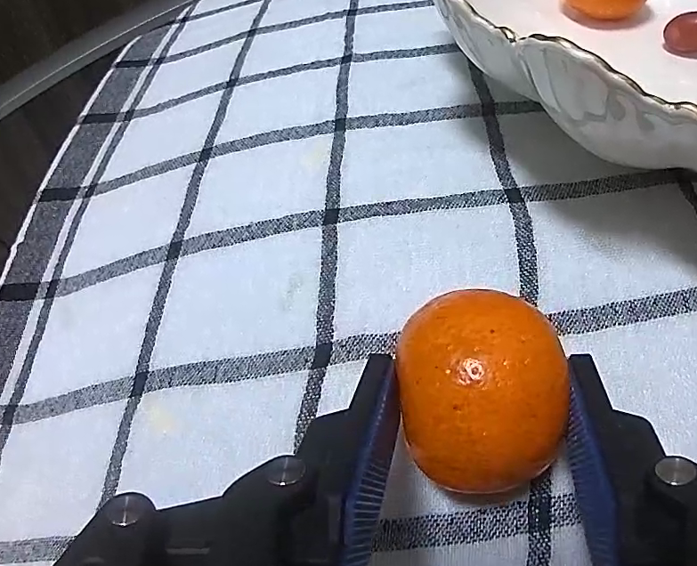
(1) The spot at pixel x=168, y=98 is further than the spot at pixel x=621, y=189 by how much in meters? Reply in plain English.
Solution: by 0.10 m
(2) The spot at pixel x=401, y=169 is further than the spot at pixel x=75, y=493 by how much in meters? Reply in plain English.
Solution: by 0.05 m
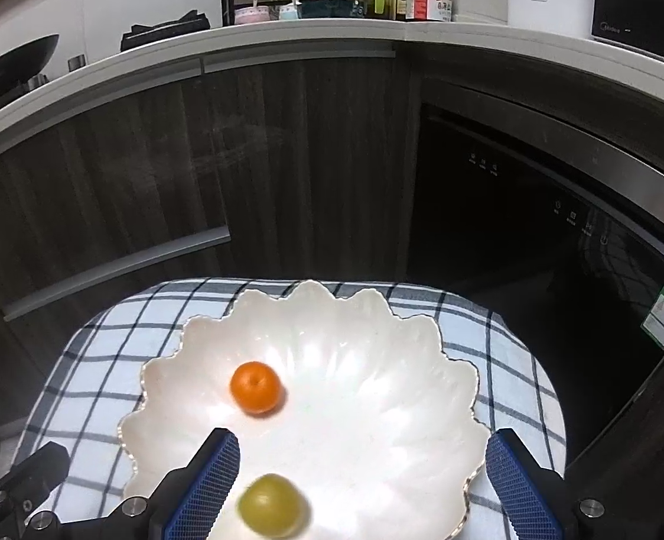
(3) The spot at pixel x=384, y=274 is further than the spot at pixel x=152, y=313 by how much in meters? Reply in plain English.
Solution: by 0.50 m
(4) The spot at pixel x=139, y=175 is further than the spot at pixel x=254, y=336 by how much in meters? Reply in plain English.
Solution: by 0.24 m
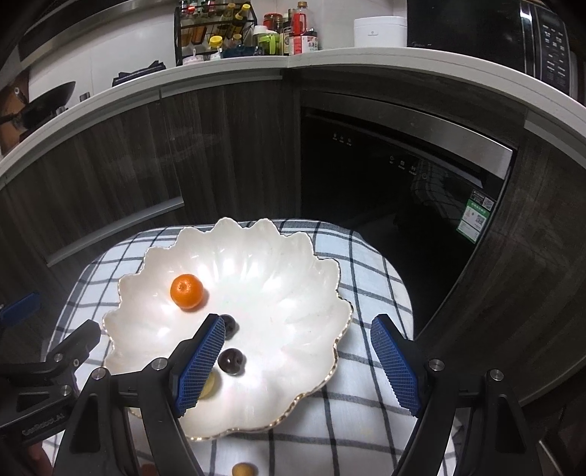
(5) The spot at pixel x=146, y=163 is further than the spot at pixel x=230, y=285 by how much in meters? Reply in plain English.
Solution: by 0.23 m
